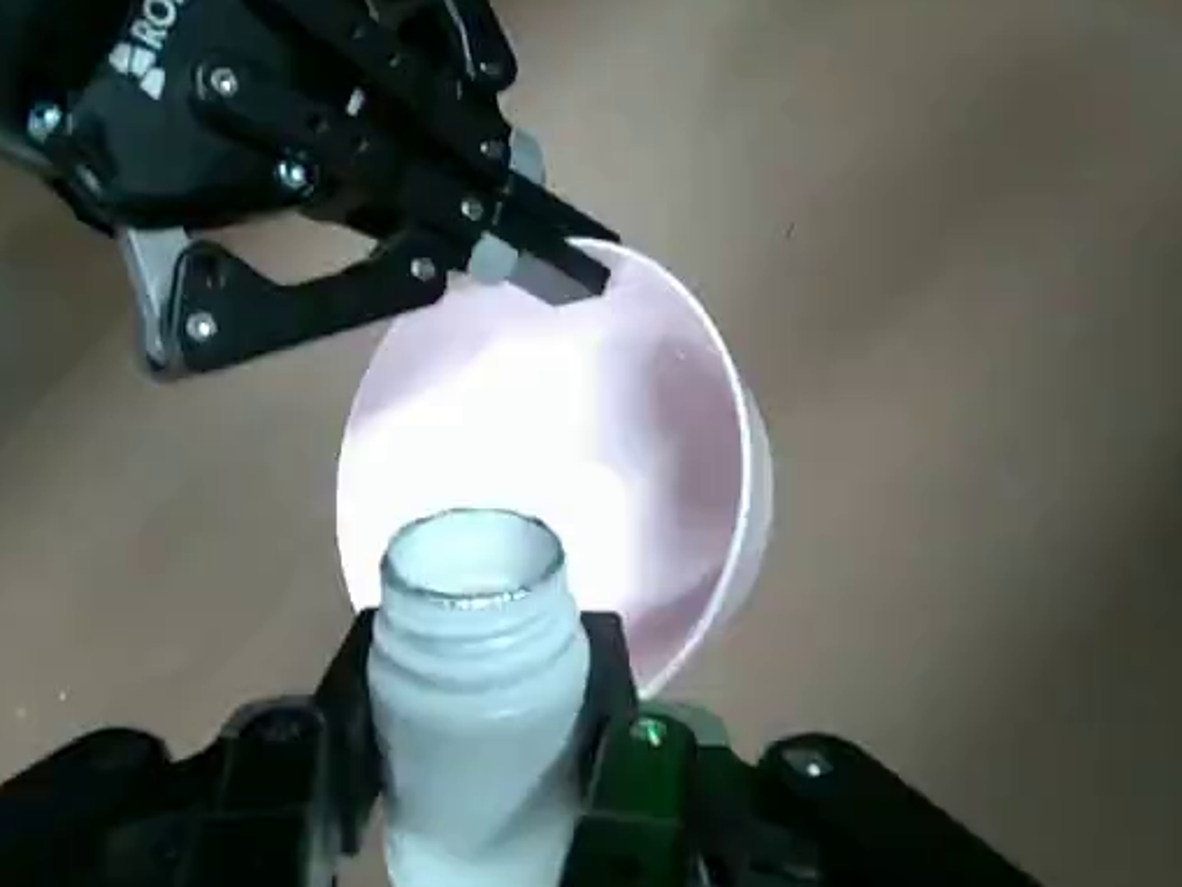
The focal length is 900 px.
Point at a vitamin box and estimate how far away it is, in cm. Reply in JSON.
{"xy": [479, 709], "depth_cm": 11.6}
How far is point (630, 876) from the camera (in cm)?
7.6
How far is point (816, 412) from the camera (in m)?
0.42
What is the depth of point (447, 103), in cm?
19.2
